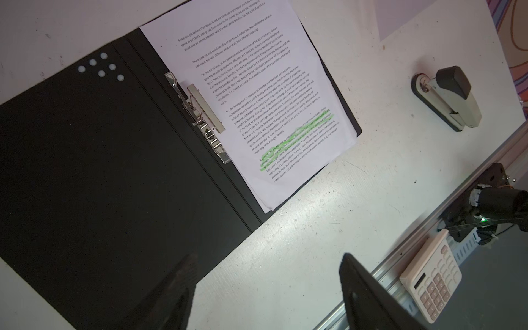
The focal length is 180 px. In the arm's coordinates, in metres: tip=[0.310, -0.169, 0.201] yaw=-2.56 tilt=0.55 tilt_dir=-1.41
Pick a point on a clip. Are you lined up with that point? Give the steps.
Clip: pixel (200, 114)
Going straight down, the gripper lands at: (232, 203)
Error right in the picture ~ -0.044 m
Error up in the picture ~ 0.115 m
Picture right, in the arm's axes = (cos(yaw), sin(yaw)) = (cos(-2.56), sin(-2.56)) = (-0.836, -0.549)
Picture up, in the arm's axes = (-sin(yaw), cos(yaw)) = (0.549, -0.836)
Move = error right * picture right + error up * picture up = -0.044 * (-0.836, -0.549) + 0.115 * (0.549, -0.836) = (0.100, -0.072) m
New position = tip + move = (0.310, -0.169) + (0.100, -0.072) = (0.410, -0.241) m
Distance to move = sqrt(0.100**2 + (-0.072)**2) = 0.123 m
Lined up (within 0.02 m)? 0.123 >= 0.02, so no
